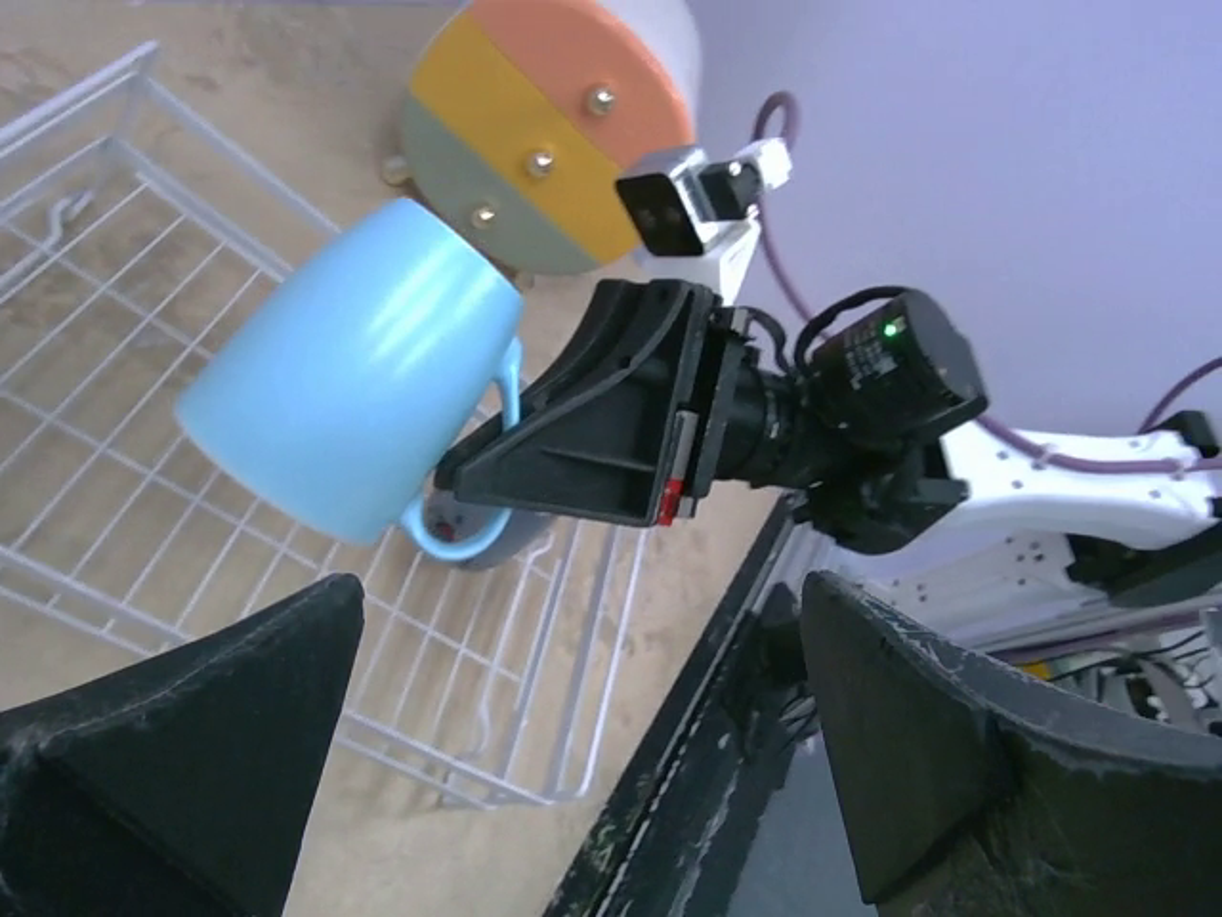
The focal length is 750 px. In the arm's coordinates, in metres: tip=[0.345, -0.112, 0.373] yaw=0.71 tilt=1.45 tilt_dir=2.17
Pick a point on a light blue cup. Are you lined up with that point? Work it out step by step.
Light blue cup: pixel (333, 402)
Going straight down, the gripper lands at: (121, 803)
Offset right in the picture ≈ -0.028 m (measured in the arm's xy plane; from this camera angle, the point appears right of the landing spot)
Offset up in the picture ≈ 0.086 m
Picture right, in the arm's axes = (cos(yaw), sin(yaw)) = (cos(0.71), sin(0.71)) = (0.758, 0.652)
Picture up, in the arm's axes = (-sin(yaw), cos(yaw)) = (-0.652, 0.758)
Move = offset right × picture right + offset up × picture up = -0.028 × (0.758, 0.652) + 0.086 × (-0.652, 0.758) = (-0.077, 0.047) m
Target = tip + move = (0.345, -0.112) + (-0.077, 0.047) = (0.268, -0.065) m
Length of the move = √((-0.077)² + 0.047²) = 0.090 m
Lined up (within 0.02 m)? 0.090 ≥ 0.02, so no
